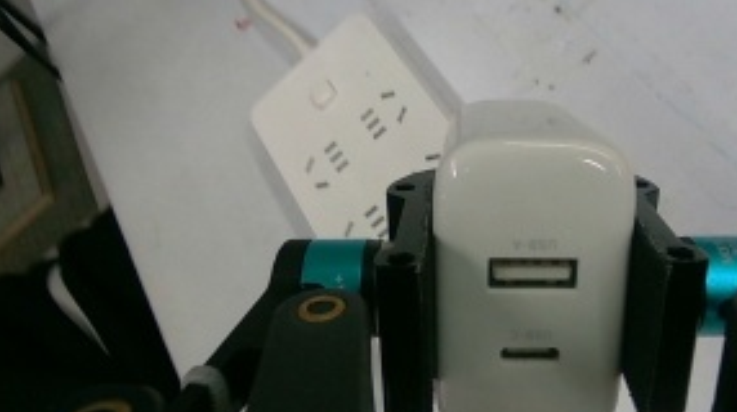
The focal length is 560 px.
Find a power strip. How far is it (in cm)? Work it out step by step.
Location: (351, 119)
Edges: (294, 194), (428, 66)
Span in pixels = √((428 - 294)² + (194 - 66)²) = 185 px
Actual span ≈ 9.9 cm
Distance = focal length · actual span / span in pixels = 560 · 9.9 / 185 = 30.0 cm
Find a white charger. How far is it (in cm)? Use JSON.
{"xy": [537, 189], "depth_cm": 8.4}
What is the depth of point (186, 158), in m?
0.356
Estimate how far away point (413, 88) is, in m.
0.272
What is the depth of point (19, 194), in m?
1.397
